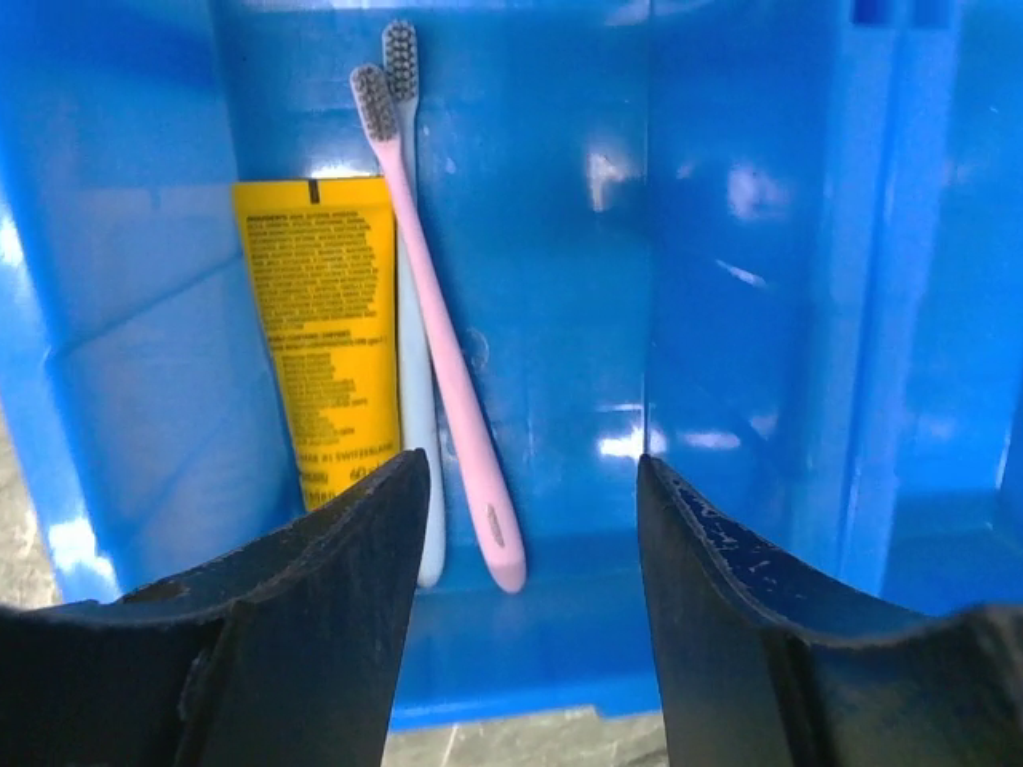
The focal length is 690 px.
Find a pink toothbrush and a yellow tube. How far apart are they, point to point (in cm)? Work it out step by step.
Pink toothbrush: at (483, 480), depth: about 23.5 cm
Yellow tube: at (318, 224), depth: about 20.2 cm
Difference across the image: about 9.1 cm
Depth difference = 23.5 - 20.2 = 3.3 cm
Straight-line distance = sqrt(difference across the image^2 + depth difference^2) = sqrt(9.1^2 + 3.3^2) = 9.7 cm
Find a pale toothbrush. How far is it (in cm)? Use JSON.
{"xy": [398, 35], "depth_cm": 18.8}
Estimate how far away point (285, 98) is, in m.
0.198
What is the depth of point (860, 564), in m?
0.147
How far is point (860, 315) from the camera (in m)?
0.129
